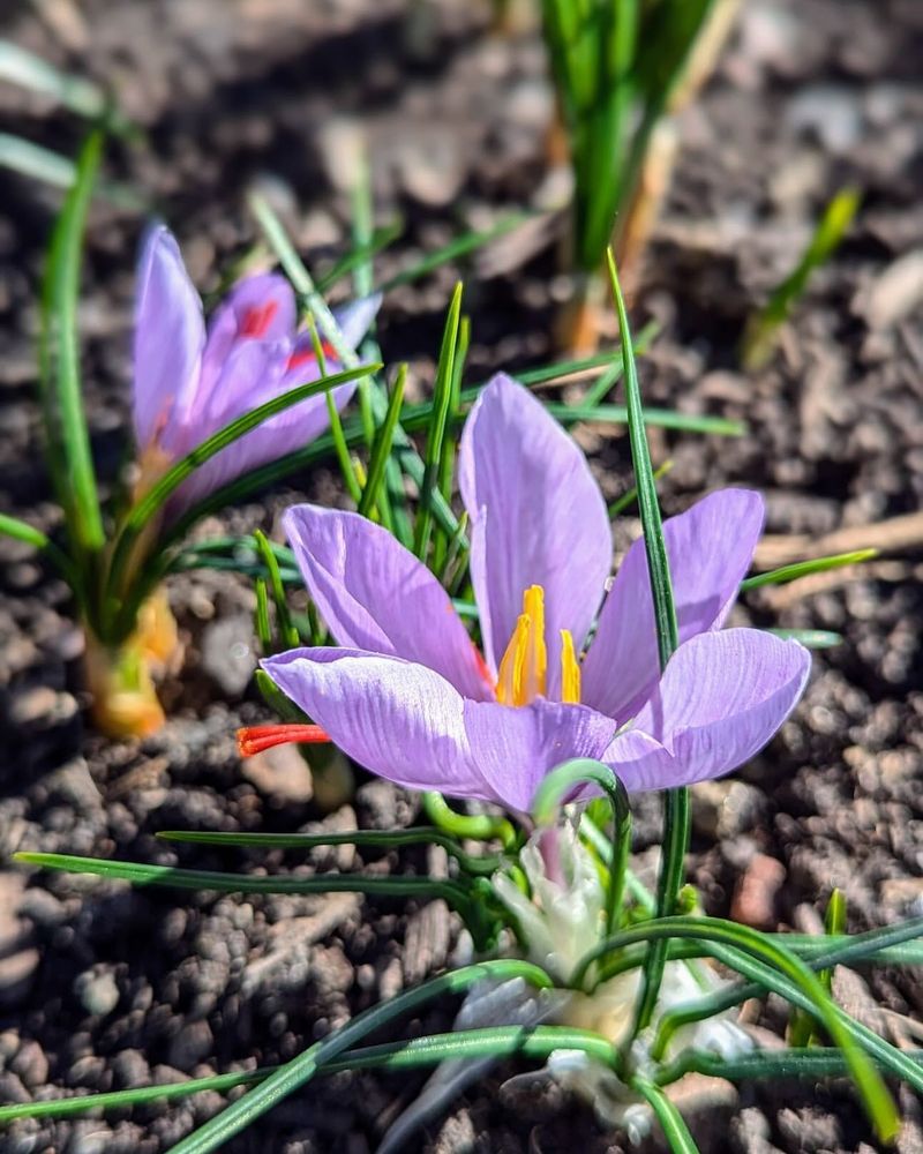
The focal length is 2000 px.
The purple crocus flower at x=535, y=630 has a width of 5.6 cm.
